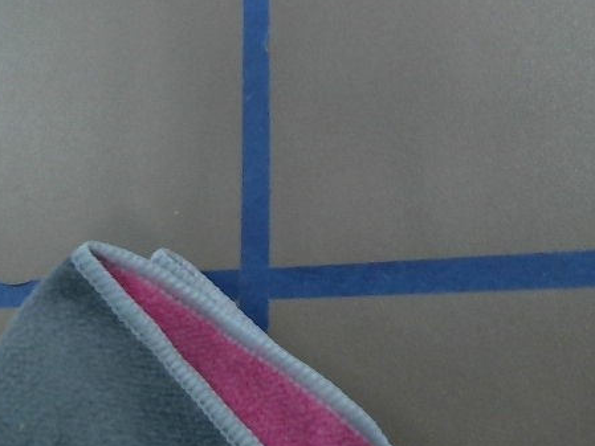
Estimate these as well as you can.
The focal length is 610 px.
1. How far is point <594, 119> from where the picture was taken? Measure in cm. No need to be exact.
18 centimetres
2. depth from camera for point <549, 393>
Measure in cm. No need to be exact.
16 centimetres
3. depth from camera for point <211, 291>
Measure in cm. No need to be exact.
19 centimetres
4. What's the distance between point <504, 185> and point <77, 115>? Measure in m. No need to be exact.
0.16 metres
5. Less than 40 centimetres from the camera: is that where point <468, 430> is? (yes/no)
Yes
